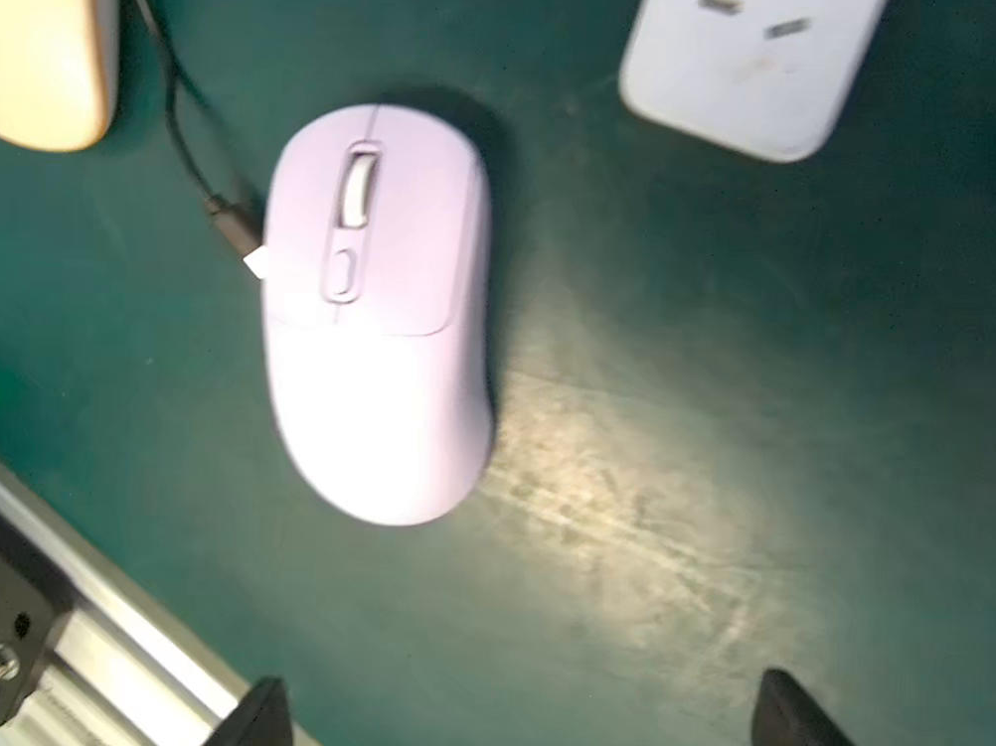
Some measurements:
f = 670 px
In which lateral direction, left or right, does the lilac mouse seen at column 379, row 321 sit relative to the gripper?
left
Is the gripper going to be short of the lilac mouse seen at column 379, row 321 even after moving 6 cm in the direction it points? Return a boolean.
true
